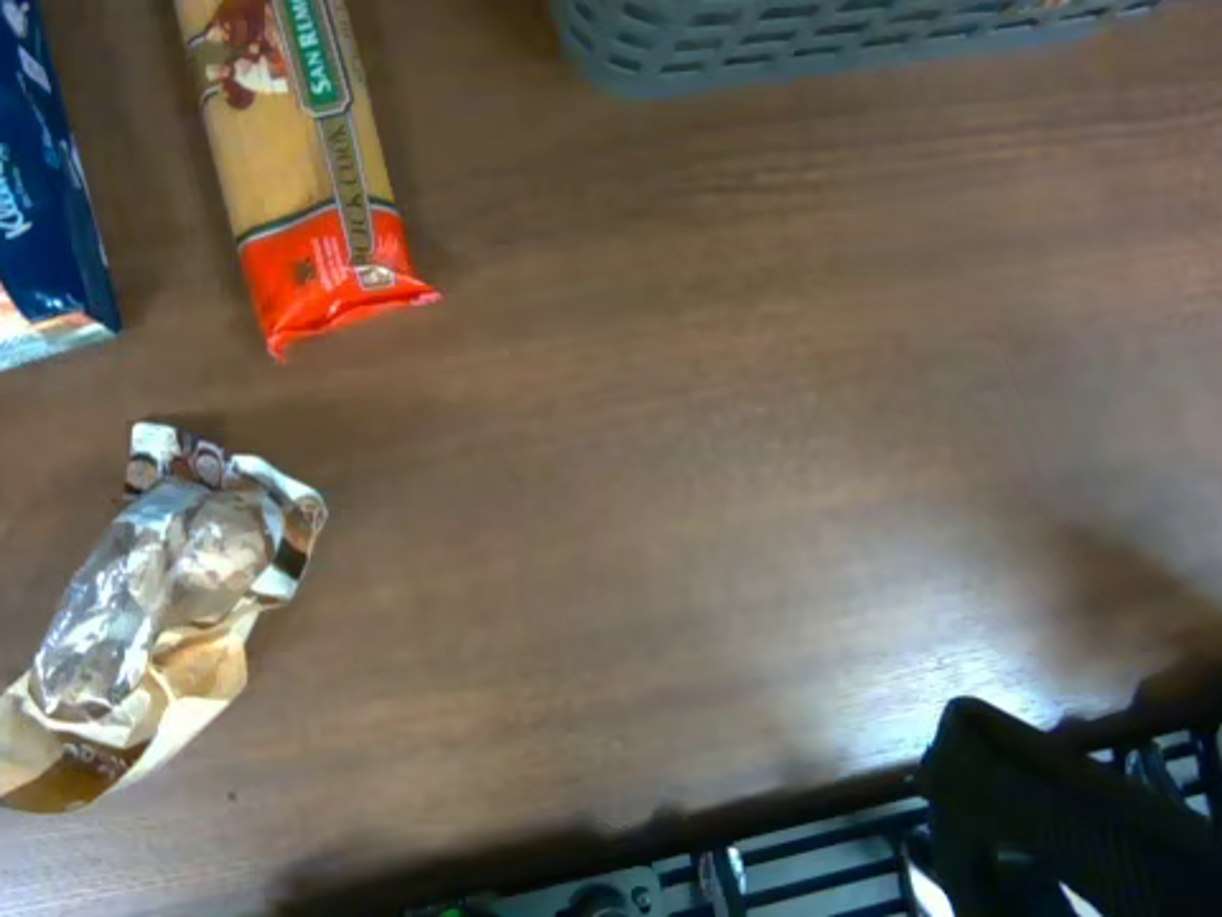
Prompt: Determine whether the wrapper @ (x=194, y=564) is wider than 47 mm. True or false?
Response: true

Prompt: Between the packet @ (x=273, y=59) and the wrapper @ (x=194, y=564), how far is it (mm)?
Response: 247

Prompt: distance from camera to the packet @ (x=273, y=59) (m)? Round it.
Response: 0.40

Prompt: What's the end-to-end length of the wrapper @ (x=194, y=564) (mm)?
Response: 182

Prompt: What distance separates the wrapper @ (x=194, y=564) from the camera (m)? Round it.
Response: 0.36

